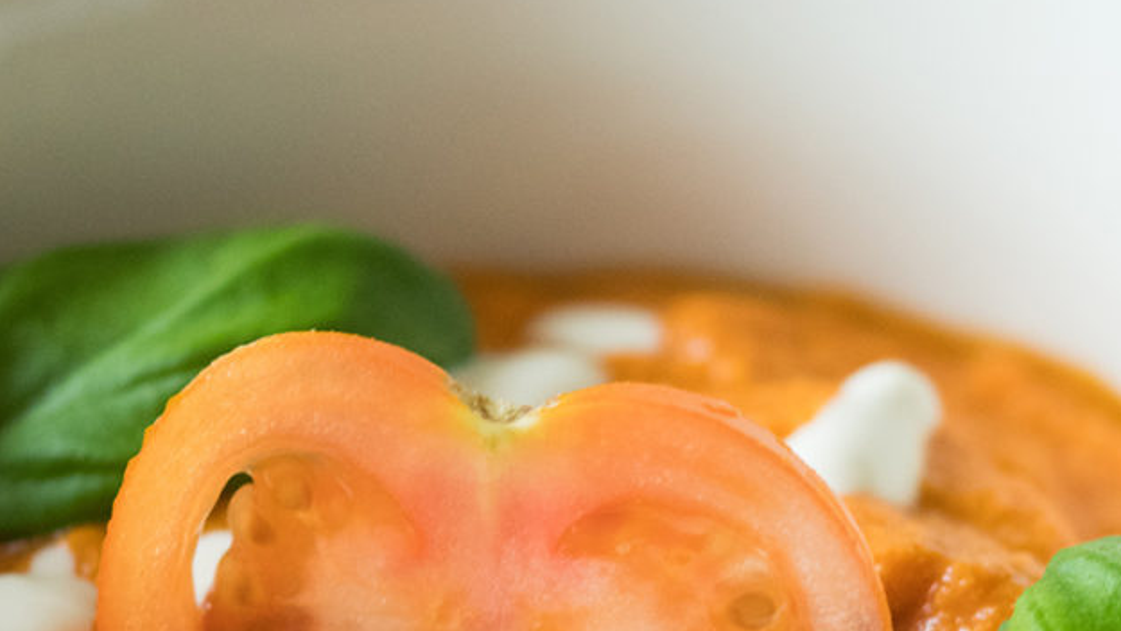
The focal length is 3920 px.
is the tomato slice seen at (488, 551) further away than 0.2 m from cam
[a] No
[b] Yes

b

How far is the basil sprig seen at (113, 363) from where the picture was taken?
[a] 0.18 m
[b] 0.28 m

b

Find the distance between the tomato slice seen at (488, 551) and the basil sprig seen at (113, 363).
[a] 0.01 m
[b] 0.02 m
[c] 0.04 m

c

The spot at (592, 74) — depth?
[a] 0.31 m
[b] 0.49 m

a

